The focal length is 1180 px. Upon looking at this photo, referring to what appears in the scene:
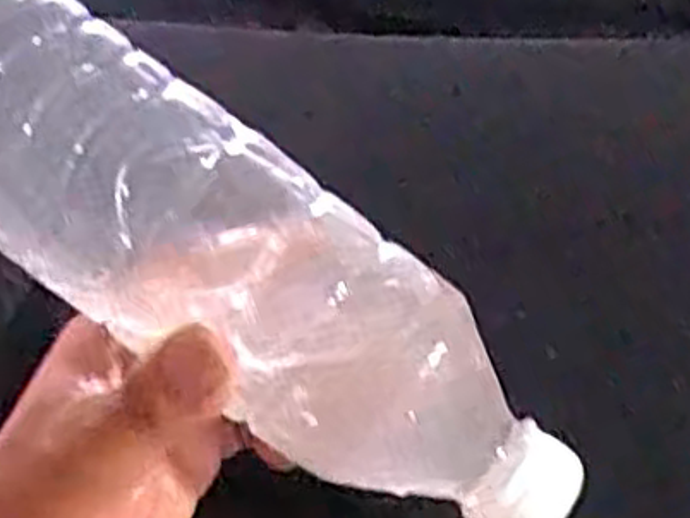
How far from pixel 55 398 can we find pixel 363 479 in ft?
0.306

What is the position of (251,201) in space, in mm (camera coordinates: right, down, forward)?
(-26, -16, 333)

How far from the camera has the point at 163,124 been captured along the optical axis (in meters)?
0.328

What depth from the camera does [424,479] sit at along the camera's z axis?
1.095 ft

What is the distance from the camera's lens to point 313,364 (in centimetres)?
31.2

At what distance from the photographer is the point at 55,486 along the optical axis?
33.2 cm

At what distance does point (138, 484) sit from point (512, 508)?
10.5cm

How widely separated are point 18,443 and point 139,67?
11.7 cm

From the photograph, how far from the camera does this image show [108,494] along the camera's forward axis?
327mm

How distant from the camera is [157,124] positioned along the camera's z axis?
1.078ft

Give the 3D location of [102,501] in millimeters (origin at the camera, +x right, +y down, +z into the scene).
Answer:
(-67, 67, 328)

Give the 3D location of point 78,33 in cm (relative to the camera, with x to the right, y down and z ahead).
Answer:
(-7.2, -6.1, 32.0)

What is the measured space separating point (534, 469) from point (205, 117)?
5.30 inches

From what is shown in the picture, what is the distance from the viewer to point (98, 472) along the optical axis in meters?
0.324

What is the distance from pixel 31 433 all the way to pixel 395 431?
4.28 inches

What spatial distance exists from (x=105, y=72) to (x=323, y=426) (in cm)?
11.3

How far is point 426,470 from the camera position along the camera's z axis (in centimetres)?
33.2

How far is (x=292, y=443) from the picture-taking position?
326 mm
